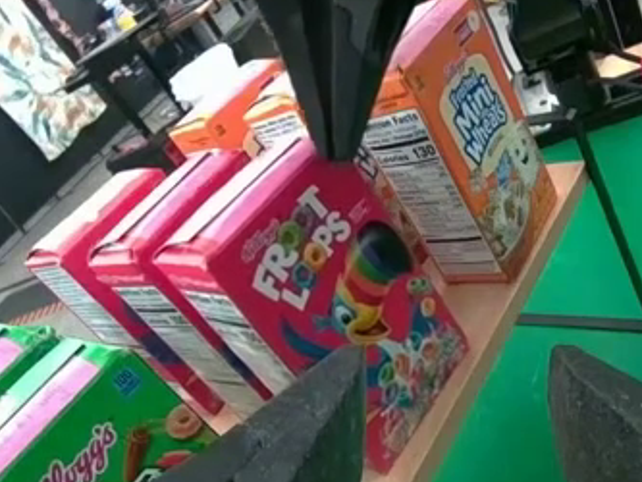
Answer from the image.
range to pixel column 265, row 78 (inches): 15
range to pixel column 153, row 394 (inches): 8
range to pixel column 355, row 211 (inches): 10
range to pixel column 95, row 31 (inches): 165
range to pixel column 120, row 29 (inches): 165
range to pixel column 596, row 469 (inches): 3
